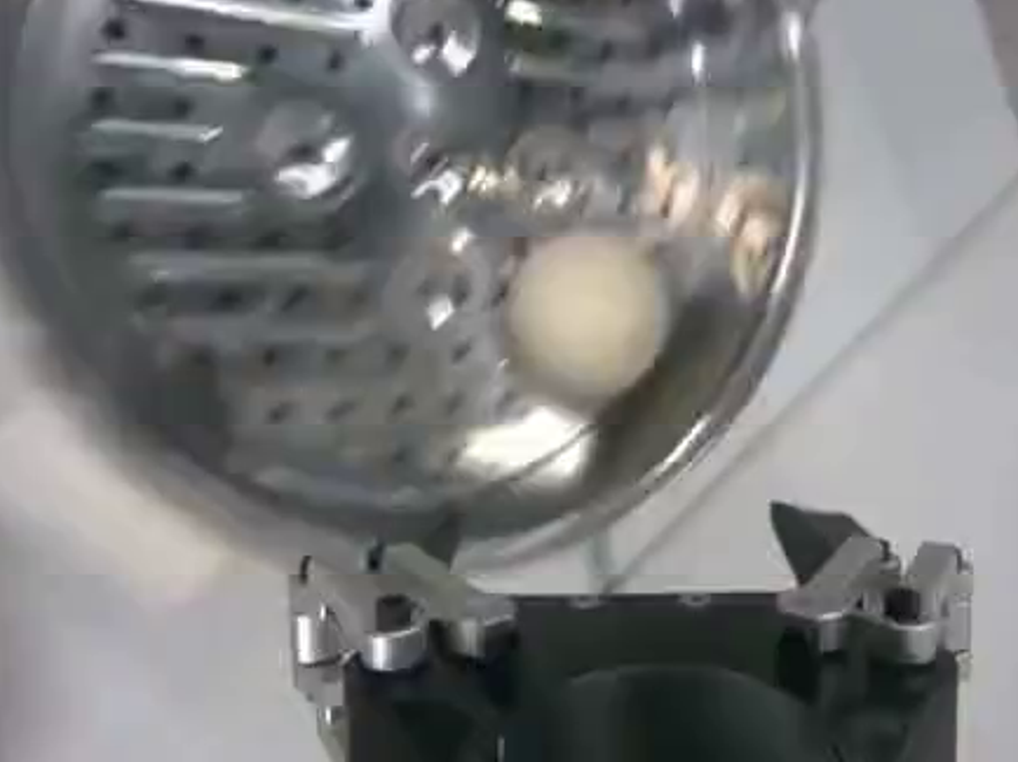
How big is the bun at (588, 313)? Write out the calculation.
Actual size ≈ 7.8 cm
Endpoints: (545, 393), (631, 237)
Size in the image = √((631 - 545)² + (393 - 237)²) = 178 px
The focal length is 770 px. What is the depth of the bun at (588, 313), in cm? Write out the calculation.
Depth = focal length · actual size / size in the image = 770 · 7.8 / 178 = 33.7 cm
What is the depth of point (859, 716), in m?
0.110
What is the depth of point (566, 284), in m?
0.325
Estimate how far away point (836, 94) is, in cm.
60.6
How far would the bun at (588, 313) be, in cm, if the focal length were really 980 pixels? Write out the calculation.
Depth = focal length · actual size / size in the image = 980 · 7.8 / 178 = 42.9 cm
